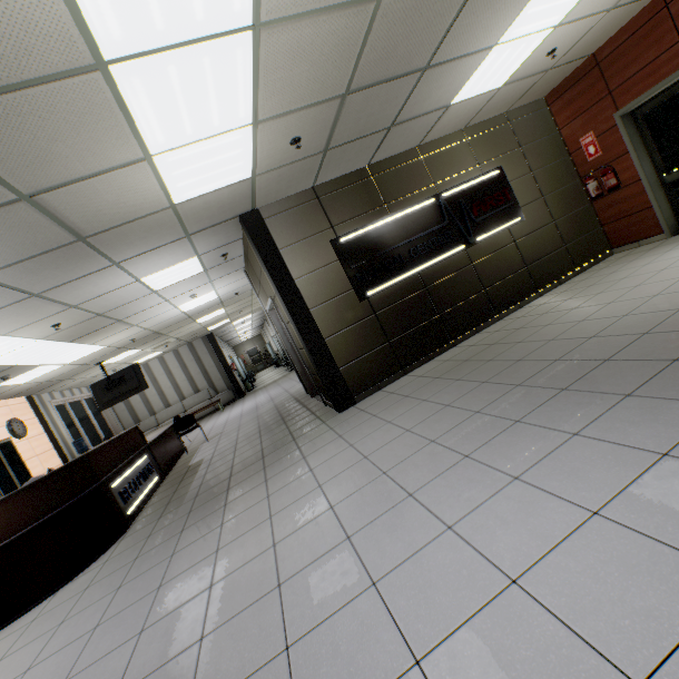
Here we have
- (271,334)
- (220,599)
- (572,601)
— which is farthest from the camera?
(271,334)

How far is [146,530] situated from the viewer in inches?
179

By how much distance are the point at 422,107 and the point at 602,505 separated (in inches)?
193

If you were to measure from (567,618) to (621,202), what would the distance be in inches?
297

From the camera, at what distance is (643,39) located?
16.9 ft

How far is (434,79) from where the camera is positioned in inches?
163

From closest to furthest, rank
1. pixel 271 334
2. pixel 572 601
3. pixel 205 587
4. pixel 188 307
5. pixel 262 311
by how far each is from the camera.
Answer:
pixel 572 601 < pixel 205 587 < pixel 188 307 < pixel 262 311 < pixel 271 334

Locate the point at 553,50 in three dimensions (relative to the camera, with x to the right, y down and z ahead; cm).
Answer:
(300, -404, 493)

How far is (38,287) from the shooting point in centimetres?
442

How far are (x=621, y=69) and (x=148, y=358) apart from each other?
1629 centimetres

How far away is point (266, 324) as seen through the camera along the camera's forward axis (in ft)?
80.5

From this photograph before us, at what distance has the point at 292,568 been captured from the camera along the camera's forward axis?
2.31 m

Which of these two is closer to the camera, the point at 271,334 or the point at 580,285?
the point at 580,285

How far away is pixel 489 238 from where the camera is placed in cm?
625

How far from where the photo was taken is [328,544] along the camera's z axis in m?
2.36

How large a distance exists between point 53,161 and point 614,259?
8.00m

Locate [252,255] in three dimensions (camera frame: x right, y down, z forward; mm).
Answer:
(-1508, -1452, 6172)

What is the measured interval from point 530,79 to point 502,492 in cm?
641

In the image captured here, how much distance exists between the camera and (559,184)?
670 cm

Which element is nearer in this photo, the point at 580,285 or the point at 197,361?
the point at 580,285

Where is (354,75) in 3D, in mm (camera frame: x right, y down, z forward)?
(144, -2514, 3377)

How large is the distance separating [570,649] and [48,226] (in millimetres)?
4618

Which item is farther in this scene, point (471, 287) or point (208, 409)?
point (208, 409)
